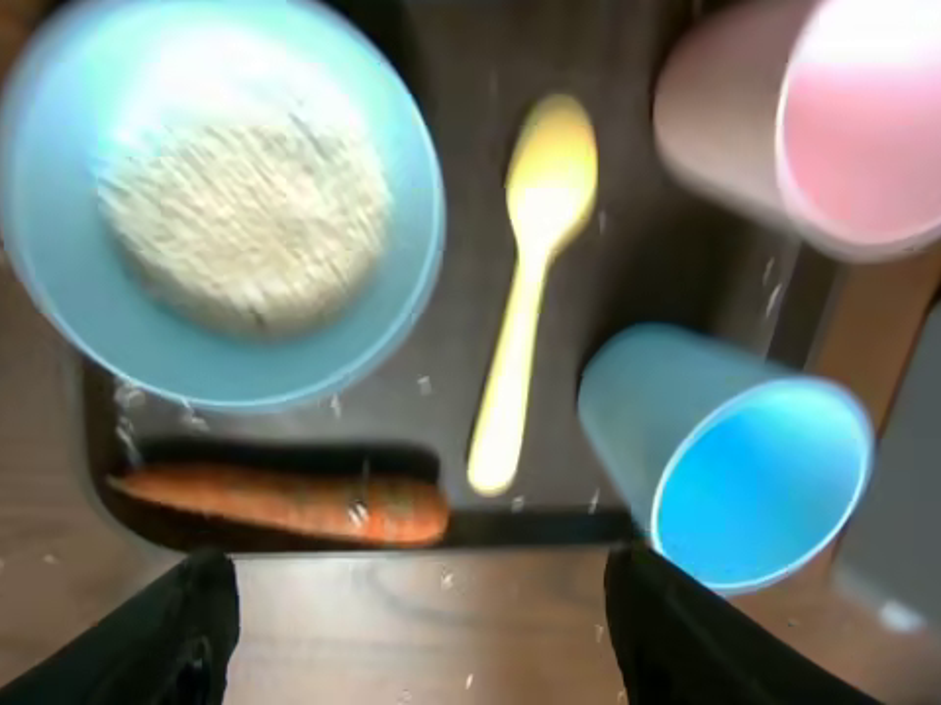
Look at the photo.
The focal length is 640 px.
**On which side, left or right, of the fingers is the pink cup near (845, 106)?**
Right for the pink cup near (845, 106).

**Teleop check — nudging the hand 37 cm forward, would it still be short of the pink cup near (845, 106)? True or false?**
false

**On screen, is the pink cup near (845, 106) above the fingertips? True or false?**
True.

